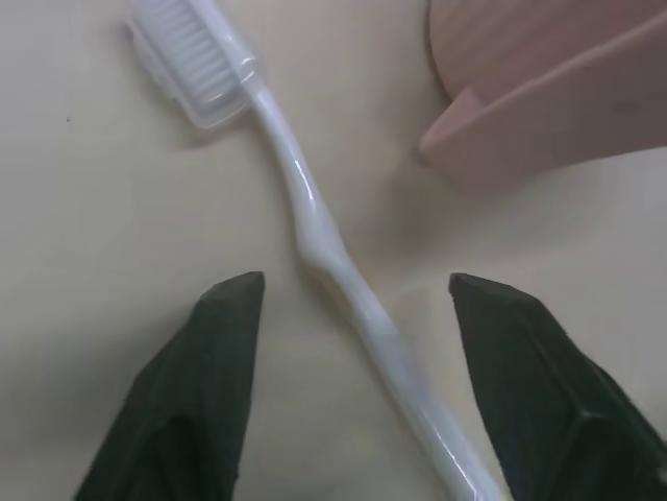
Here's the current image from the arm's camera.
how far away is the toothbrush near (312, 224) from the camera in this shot 4.1 in
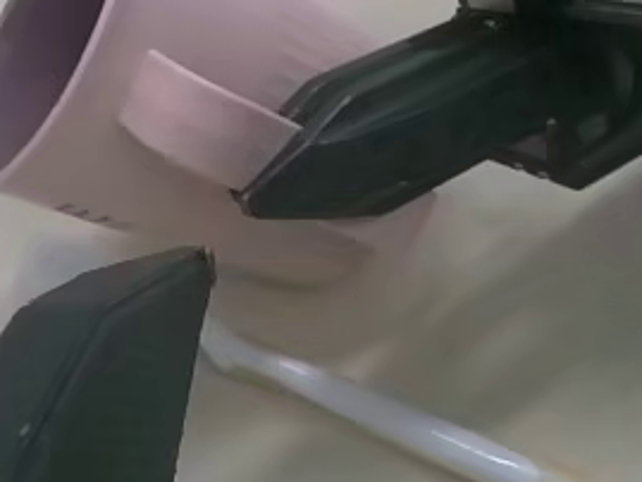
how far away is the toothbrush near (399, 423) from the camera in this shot 10.3 in
